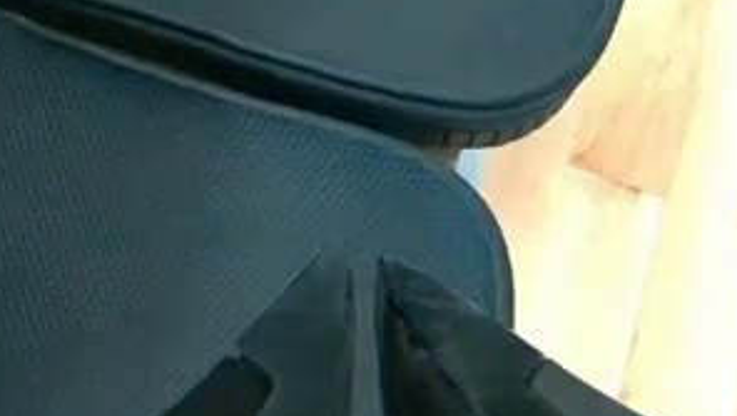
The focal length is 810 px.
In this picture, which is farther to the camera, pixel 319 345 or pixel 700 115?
pixel 700 115

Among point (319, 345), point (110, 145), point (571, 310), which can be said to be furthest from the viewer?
point (571, 310)

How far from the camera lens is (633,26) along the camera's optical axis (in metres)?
0.36

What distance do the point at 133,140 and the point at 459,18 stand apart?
0.07 m

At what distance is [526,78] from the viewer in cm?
15.9

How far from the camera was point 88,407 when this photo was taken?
0.468 ft

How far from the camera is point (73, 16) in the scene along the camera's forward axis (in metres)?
0.15

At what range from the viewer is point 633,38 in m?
0.36

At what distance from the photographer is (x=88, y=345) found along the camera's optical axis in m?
0.14

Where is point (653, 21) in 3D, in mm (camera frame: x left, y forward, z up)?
(-126, 366, 84)

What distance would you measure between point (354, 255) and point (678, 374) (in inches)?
8.93

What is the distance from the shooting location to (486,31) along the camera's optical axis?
6.35 inches

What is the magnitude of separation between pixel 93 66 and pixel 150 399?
0.07 metres

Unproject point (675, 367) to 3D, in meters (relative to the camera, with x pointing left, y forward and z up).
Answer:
(-0.120, 0.335, -0.062)

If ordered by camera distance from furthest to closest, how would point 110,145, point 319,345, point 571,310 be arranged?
point 571,310, point 110,145, point 319,345

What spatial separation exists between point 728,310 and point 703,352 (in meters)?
0.02

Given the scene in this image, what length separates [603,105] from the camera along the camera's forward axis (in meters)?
0.35

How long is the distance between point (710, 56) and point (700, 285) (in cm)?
10.2

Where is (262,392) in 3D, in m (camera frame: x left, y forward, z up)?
(0.009, 0.068, -0.015)

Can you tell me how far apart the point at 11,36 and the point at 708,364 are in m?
0.29

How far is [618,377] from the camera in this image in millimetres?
331

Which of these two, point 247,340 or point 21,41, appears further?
point 21,41

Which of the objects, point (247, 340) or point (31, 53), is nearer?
point (247, 340)
